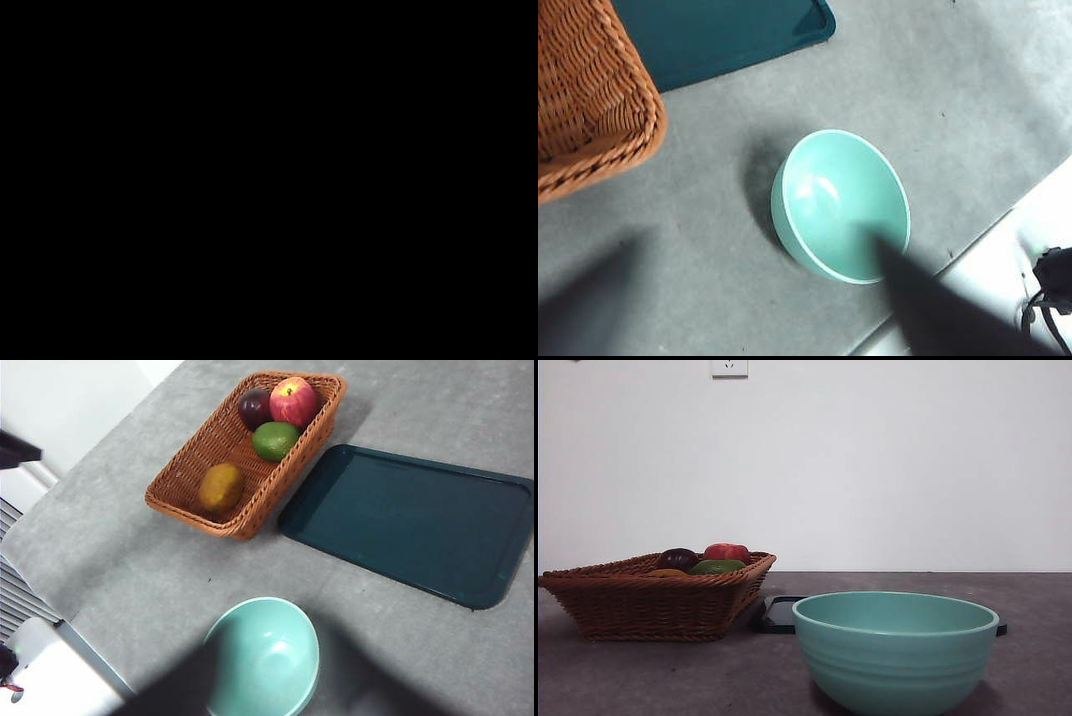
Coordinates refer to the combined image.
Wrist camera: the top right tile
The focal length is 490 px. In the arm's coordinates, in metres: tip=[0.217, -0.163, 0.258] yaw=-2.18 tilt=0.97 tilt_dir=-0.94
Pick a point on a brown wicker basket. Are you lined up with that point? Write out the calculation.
Brown wicker basket: pixel (609, 65)
Spot straight below the gripper: (598, 343)
Gap right in the picture ~ -0.029 m (measured parallel to the ground, though from here the point appears right of the landing spot)
Gap up in the picture ~ 0.164 m
Picture right, in the arm's axes = (cos(yaw), sin(yaw)) = (cos(-2.18), sin(-2.18)) = (-0.572, -0.820)
Picture up, in the arm's axes = (-sin(yaw), cos(yaw)) = (0.820, -0.572)
Move = gap right * picture right + gap up * picture up = -0.029 * (-0.572, -0.820) + 0.164 * (0.820, -0.572) = (0.151, -0.070) m
Goal = tip + move = (0.217, -0.163) + (0.151, -0.070) = (0.368, -0.233) m
Distance to move = sqrt(0.151**2 + (-0.070)**2) = 0.166 m
Lined up (within 0.02 m)? 0.166 >= 0.02, so no
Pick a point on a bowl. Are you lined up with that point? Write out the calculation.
Bowl: pixel (840, 205)
Spot straight below the gripper: (598, 343)
Gap right in the picture ~ 0.187 m
Gap up in the picture ~ 0.116 m
Picture right, in the arm's axes = (cos(yaw), sin(yaw)) = (cos(-2.18), sin(-2.18)) = (-0.572, -0.820)
Picture up, in the arm's axes = (-sin(yaw), cos(yaw)) = (0.820, -0.572)
Move = gap right * picture right + gap up * picture up = 0.187 * (-0.572, -0.820) + 0.116 * (0.820, -0.572) = (-0.012, -0.220) m
Goal = tip + move = (0.217, -0.163) + (-0.012, -0.220) = (0.205, -0.383) m
Distance to move = sqrt((-0.012)**2 + (-0.220)**2) = 0.220 m
Lined up (within 0.02 m)? 0.220 >= 0.02, so no
